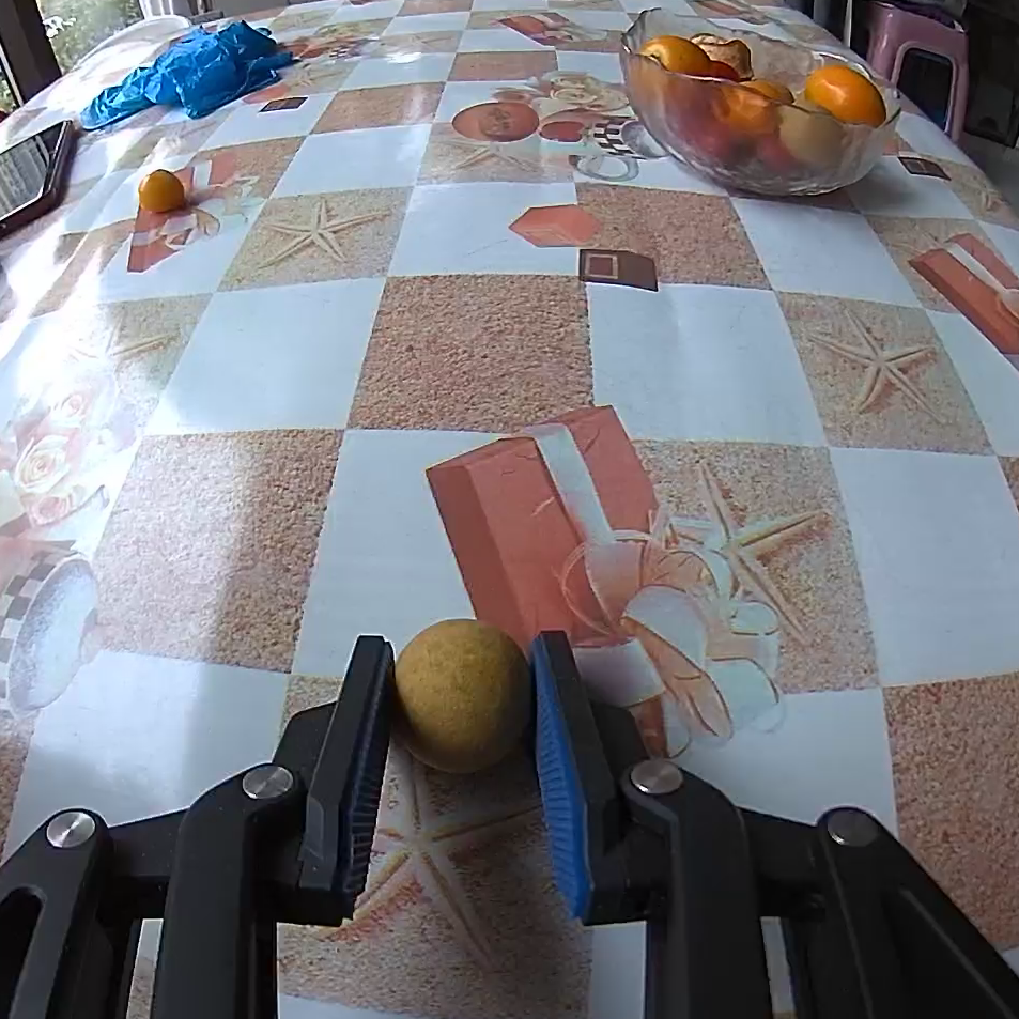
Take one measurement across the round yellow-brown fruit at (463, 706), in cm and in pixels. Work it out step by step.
True size ≈ 2.7 cm
Edges: (460, 619), (466, 772)
Size in pixels = √((466 − 460)² + (772 − 619)²) = 153 px
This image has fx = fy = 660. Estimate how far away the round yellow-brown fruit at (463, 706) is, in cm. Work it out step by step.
Distance = focal length × true size / size in pixels = 660 × 2.7 / 153 = 11.6 cm
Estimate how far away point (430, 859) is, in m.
0.108
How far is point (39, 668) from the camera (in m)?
0.135
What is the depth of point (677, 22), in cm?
24.6
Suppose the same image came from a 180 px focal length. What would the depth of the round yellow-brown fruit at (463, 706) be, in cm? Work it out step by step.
Distance = focal length × true size / size in pixels = 180 × 2.7 / 153 = 3.2 cm
